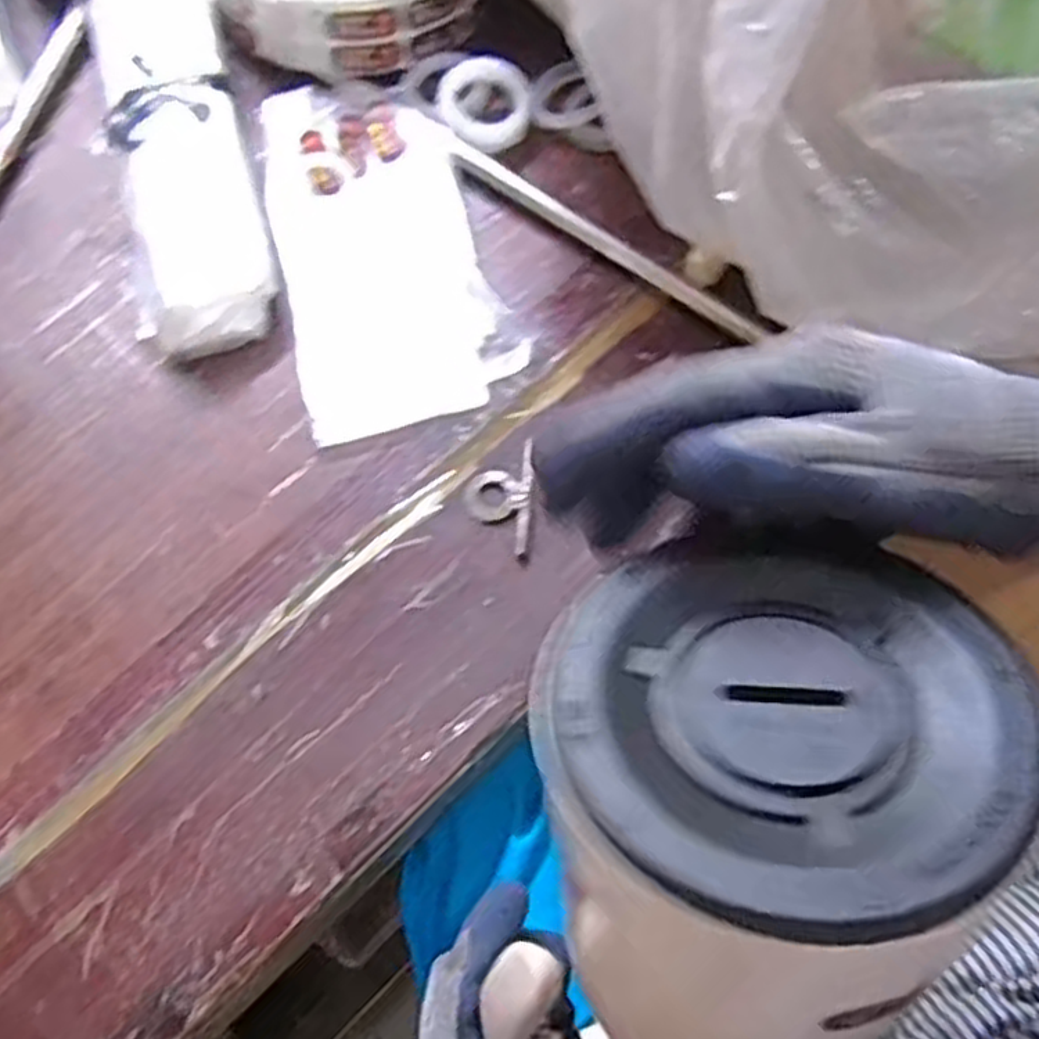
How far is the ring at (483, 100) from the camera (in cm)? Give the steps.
Opposite edges: (486, 55), (486, 154)
Actual size ≈ 6.6 cm
Apparent size = 154 - 55 = 99 px
Focal length ≈ 950 px
Depth = focal length × actual size / apparent size = 950 × 6.6 / 99 = 63.3 cm
